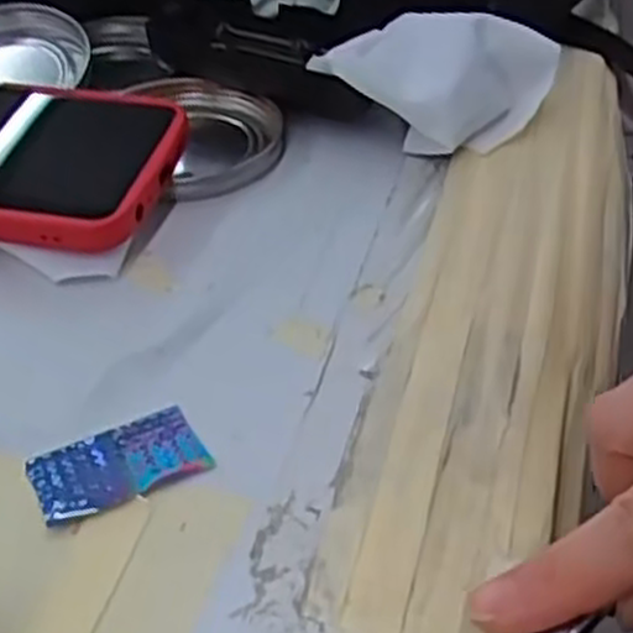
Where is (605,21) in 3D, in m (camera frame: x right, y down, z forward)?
(0.148, -0.151, 0.490)

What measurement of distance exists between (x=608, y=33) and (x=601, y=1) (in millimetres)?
34

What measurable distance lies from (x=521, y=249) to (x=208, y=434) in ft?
0.41

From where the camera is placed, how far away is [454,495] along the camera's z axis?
255 mm

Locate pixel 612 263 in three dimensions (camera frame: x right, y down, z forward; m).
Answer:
(0.104, -0.018, 0.338)

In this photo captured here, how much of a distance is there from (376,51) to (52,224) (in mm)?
145

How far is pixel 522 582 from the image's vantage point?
0.718 feet

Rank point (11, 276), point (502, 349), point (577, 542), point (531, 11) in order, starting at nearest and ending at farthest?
point (577, 542)
point (502, 349)
point (11, 276)
point (531, 11)

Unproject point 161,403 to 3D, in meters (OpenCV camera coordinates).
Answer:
(-0.045, 0.025, 0.286)

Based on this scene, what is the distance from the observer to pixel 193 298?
1.063 ft

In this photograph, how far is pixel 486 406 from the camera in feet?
0.90

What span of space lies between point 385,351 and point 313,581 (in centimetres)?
8.3

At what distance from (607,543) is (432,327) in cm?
10.3

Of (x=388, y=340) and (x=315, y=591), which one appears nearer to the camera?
(x=315, y=591)

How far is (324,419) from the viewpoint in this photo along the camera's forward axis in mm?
280

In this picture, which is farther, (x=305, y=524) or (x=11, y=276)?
(x=11, y=276)

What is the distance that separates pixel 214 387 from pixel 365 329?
0.169 feet

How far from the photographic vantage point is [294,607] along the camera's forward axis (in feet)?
0.76

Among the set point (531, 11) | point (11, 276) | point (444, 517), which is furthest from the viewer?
point (531, 11)

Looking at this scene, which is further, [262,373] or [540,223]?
[540,223]

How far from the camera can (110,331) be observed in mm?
313

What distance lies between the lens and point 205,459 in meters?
0.27

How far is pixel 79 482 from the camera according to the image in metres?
0.26
